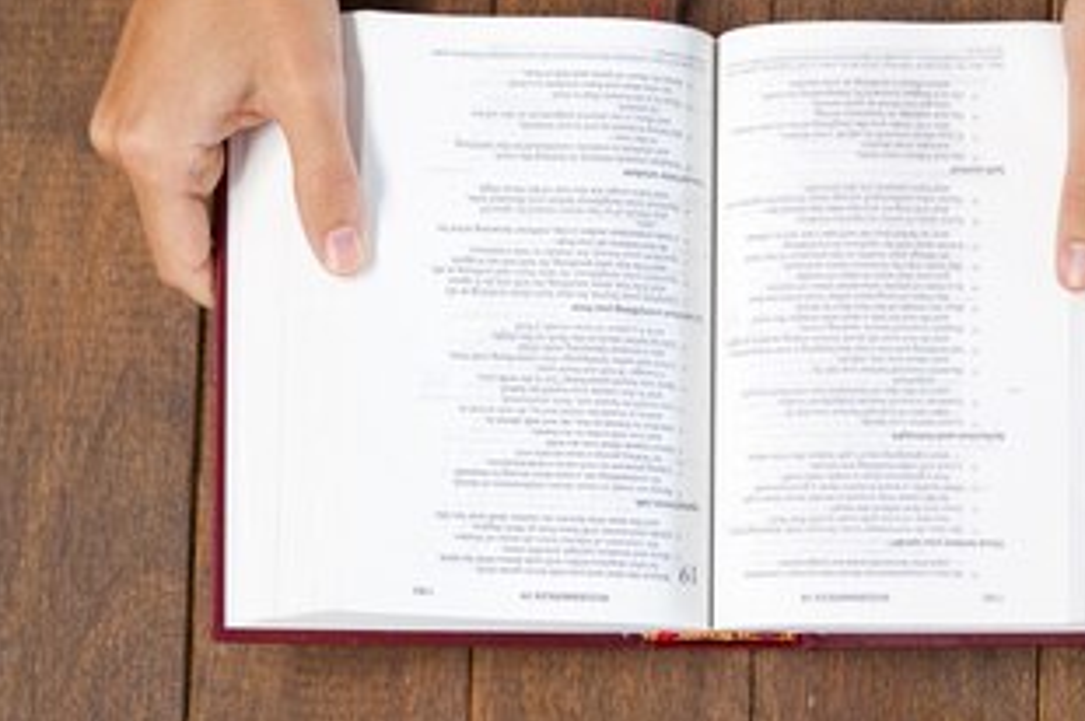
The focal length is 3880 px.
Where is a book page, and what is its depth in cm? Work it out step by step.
Pixel: (481, 341)
Opposite edges: (411, 621), (558, 26)
Size in pixels = √((558 - 411)² + (621 - 26)²) = 613 px
Actual size ≈ 18.2 cm
Depth = focal length × actual size / size in pixels = 3880 × 18.2 / 613 = 115.2 cm
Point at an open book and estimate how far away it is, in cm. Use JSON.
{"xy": [712, 348], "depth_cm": 116.5}
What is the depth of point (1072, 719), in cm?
119.3
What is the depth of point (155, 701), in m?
1.193
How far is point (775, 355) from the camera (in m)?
1.157
